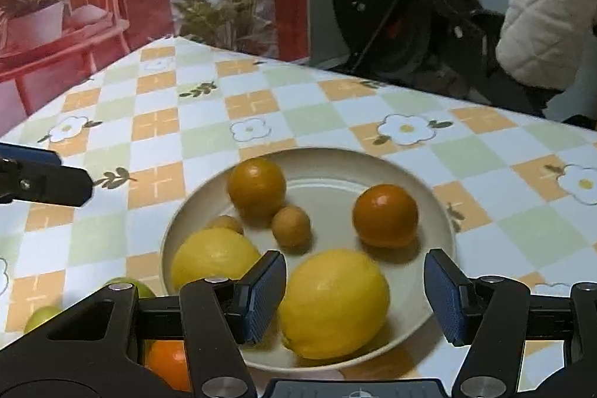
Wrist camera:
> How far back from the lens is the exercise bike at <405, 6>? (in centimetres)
Close to 123.0 cm.
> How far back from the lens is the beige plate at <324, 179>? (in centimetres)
Close to 35.4 cm.
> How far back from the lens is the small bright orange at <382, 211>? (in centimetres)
Close to 28.4 cm.
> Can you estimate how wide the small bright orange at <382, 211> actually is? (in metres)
roughly 0.044 m
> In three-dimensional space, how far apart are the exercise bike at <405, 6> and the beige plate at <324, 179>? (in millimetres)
It's about 1003 mm.
